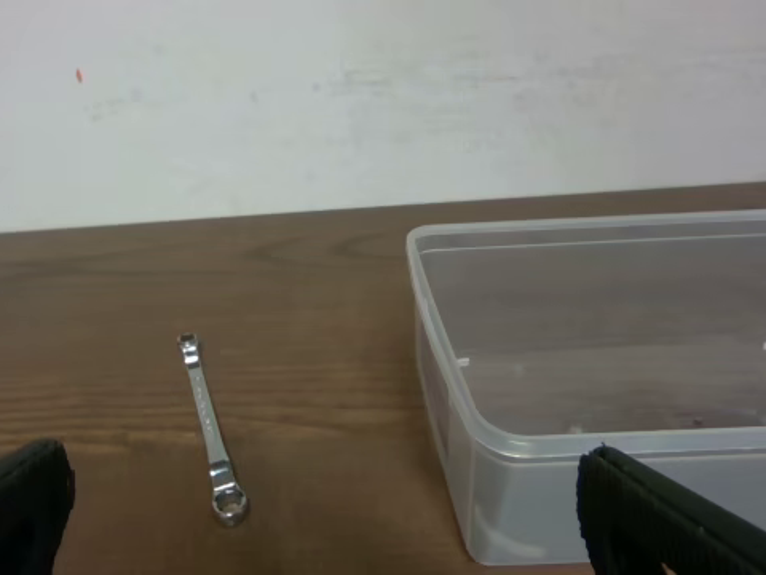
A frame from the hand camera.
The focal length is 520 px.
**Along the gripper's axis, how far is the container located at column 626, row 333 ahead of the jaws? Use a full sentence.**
To be level with the container located at column 626, row 333, the gripper must still advance 25.4 centimetres.

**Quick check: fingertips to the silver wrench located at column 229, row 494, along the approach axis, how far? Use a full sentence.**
Counting only the direction the gripper points, the silver wrench located at column 229, row 494 is ahead of the jaw tips by 13.2 centimetres.

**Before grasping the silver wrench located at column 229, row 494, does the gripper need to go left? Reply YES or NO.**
YES

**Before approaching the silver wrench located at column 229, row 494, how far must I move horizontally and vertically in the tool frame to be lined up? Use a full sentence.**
In the gripper's frame, pointing the fingers straight at the silver wrench located at column 229, row 494 calls for a shift of 5.2 centimetres to the left and 15.2 centimetres down.

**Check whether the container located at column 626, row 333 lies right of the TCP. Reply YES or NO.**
YES

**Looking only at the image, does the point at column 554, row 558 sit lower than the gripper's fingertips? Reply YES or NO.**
YES.

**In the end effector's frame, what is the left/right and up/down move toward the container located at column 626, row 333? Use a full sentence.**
Aligning the claw with the container located at column 626, row 333 in the gripper's frame takes 22.0 centimetres to the right and 12.3 centimetres down.

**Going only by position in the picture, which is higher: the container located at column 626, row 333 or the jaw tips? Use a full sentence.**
In the picture, the container located at column 626, row 333 appears higher than the jaw tips.

